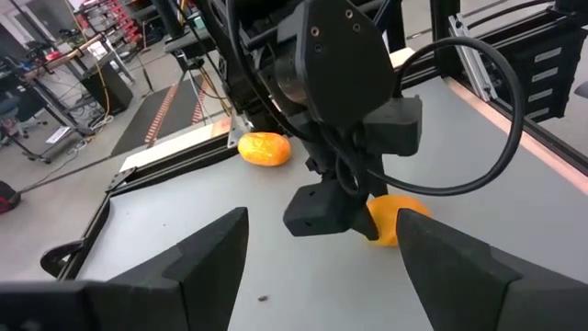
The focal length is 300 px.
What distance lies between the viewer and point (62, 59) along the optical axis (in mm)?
3583

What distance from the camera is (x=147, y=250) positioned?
473 mm

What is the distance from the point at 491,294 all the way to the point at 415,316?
0.251 meters

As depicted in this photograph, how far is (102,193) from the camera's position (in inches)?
95.39

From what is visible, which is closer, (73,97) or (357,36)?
(357,36)

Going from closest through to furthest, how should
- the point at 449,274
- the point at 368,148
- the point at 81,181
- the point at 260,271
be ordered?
the point at 449,274 → the point at 368,148 → the point at 260,271 → the point at 81,181

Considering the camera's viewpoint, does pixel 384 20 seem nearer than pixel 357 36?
No

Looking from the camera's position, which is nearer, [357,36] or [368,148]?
[357,36]

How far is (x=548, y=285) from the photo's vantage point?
0.182 feet

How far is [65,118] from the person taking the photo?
359.5 cm

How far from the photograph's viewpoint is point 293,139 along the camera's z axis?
0.557m

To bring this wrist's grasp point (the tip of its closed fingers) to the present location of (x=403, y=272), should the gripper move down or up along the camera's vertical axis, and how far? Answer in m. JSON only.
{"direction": "down", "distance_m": 0.090}

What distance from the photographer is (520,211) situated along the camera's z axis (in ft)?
1.025

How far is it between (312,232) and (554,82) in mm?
618

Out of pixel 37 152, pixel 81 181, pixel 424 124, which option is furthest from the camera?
pixel 37 152

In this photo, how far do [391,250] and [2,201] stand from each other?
3730mm

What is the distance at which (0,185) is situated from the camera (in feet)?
9.075

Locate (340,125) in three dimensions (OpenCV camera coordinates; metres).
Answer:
(0.027, -0.026, 0.181)

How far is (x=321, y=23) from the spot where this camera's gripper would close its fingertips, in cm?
11.4

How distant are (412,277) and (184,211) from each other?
48.1 cm

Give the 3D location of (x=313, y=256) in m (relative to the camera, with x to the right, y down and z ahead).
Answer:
(0.021, 0.106, 0.360)

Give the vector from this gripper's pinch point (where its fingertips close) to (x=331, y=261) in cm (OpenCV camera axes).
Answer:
(3.0, 9.0, 23.8)

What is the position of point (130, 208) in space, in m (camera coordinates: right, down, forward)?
(-0.328, 0.078, 0.582)

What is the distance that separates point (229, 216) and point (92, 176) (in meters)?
3.224

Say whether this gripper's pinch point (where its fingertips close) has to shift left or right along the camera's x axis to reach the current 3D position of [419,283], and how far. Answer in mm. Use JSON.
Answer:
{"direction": "right", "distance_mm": 27}

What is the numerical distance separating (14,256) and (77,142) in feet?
5.688

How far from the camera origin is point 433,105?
1.609 feet
